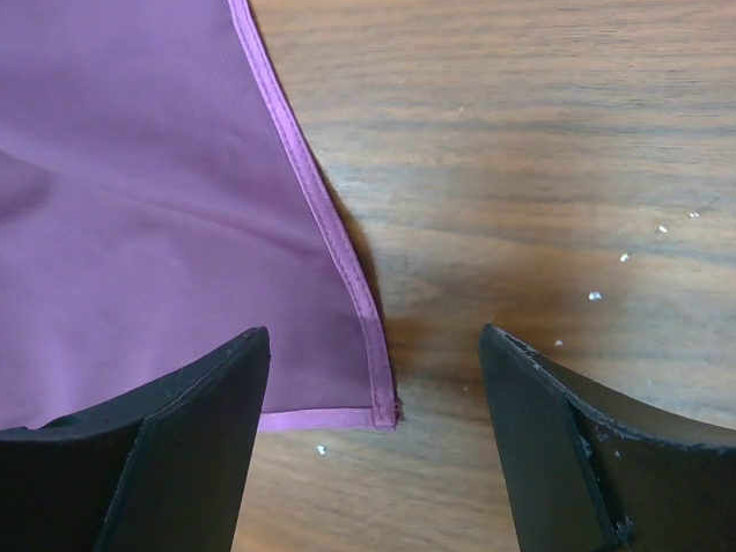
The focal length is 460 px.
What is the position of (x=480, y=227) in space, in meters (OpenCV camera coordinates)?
(0.036, -0.016, 0.146)

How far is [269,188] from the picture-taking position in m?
0.168

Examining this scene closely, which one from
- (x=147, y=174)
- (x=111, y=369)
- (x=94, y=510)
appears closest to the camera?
(x=94, y=510)

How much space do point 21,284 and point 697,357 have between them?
0.905 feet

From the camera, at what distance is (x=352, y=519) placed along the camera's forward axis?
0.177 metres

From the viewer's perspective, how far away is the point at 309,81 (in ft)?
0.519

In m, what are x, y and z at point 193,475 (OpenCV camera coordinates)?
(-0.035, 0.040, 0.091)

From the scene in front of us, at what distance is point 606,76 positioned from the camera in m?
0.129

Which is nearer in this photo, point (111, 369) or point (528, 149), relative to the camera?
point (528, 149)

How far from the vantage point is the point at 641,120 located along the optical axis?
12.8 cm

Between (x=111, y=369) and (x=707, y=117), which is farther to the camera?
(x=111, y=369)

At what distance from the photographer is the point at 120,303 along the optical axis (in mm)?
198

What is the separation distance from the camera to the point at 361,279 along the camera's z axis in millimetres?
161

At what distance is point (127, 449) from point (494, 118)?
129 mm

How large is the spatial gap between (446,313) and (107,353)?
0.506 ft

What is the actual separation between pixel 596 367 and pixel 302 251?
106mm

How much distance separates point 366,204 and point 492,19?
2.70 inches

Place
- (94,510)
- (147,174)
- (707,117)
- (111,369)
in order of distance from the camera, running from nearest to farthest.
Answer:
(94,510), (707,117), (147,174), (111,369)

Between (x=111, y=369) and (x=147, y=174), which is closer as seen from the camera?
(x=147, y=174)

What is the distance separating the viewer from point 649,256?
0.132 m

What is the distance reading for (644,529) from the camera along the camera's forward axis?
0.062 m

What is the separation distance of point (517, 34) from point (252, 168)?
0.326ft

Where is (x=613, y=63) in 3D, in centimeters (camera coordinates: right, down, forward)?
(7.0, -6.1, 12.8)
